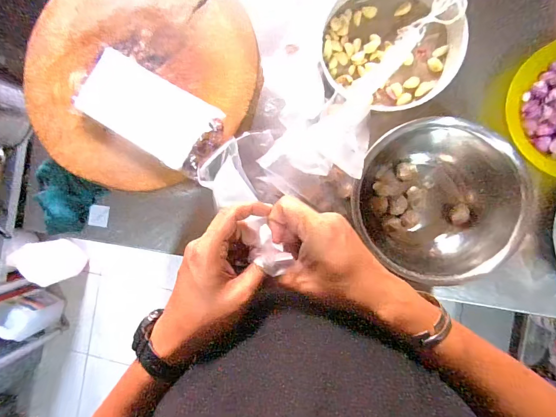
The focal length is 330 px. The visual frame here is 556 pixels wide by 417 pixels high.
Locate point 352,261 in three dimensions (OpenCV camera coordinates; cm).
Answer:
(6.7, 4.9, 31.4)

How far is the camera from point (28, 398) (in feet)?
4.350

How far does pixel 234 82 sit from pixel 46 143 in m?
0.329

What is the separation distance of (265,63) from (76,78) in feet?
1.021

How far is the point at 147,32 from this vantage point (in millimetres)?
510

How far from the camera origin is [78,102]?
1.655 ft

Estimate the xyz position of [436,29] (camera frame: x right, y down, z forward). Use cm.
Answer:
(25.0, -28.7, 55.5)

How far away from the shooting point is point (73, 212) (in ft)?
1.970

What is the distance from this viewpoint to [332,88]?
53.0 cm

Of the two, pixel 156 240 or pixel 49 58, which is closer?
pixel 49 58

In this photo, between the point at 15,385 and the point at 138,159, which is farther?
the point at 15,385

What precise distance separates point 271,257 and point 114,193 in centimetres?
42.2

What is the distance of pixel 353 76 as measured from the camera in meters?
0.575

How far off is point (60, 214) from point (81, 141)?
0.180 m

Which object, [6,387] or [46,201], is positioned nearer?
[46,201]

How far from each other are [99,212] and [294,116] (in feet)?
1.320

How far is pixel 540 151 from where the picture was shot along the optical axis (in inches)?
21.86

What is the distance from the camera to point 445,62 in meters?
0.573

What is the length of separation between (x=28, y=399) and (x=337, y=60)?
178.7 cm

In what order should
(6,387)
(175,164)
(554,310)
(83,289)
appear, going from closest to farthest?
1. (175,164)
2. (554,310)
3. (6,387)
4. (83,289)

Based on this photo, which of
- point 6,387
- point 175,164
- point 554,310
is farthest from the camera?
point 6,387

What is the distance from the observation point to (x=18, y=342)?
121.7 centimetres

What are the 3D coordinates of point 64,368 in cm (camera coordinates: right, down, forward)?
(-104.2, 78.0, 149.6)
